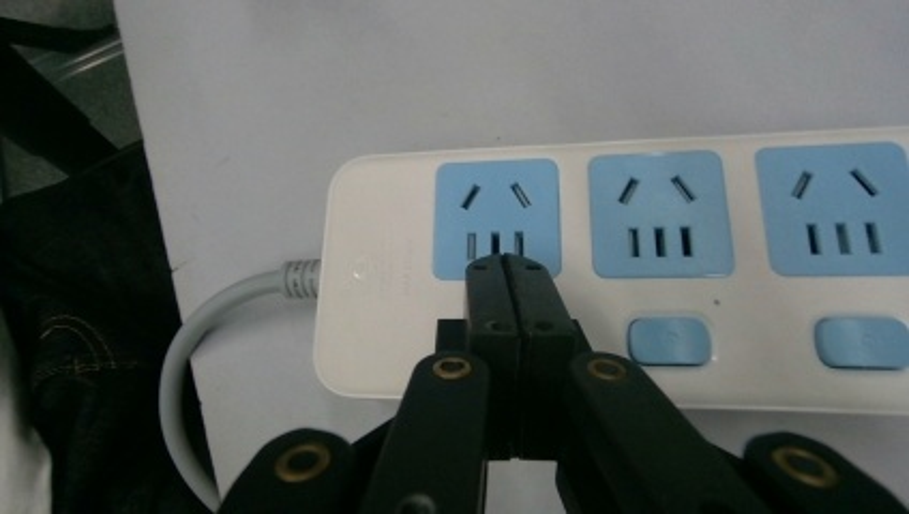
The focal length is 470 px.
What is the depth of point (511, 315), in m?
0.08
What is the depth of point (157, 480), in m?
0.26
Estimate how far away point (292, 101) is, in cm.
18.7
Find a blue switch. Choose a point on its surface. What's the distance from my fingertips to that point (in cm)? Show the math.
Where the fingertips would meet: pixel (490, 284), depth ≈ 11.2 cm
Blue switch: pixel (860, 343), depth ≈ 10.5 cm
Ahead = object depth - fingertip depth = 10.5 - 11.2 = -0.7 cm
Right of the fingertips ≈ 8.4 cm
Down from the fingertips ≈ 1.3 cm
Total distance = sqrt(ahead^2 + right^2 + down^2) = sqrt((-0.7)^2 + 8.4^2 + 1.3^2) = 8.5 cm
